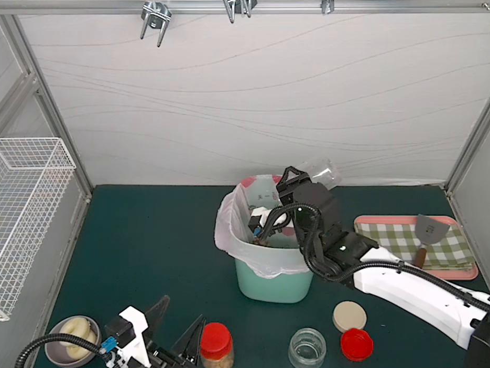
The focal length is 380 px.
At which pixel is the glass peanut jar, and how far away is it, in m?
(307, 347), 0.904 m
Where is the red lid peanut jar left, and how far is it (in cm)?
(216, 348), 77.3 cm
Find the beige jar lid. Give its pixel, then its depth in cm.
(348, 314), 94.2 cm
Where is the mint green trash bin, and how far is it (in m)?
(294, 286), 0.933 m
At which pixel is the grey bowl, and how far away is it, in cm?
(58, 354), 85.4 cm
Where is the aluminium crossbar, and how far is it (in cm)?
(477, 2), 81.3 cm
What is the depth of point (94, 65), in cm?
95.3
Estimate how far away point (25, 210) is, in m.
0.64
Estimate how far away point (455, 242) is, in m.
1.09
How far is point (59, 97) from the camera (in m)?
1.01
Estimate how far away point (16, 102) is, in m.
0.86
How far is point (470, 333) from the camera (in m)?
0.47
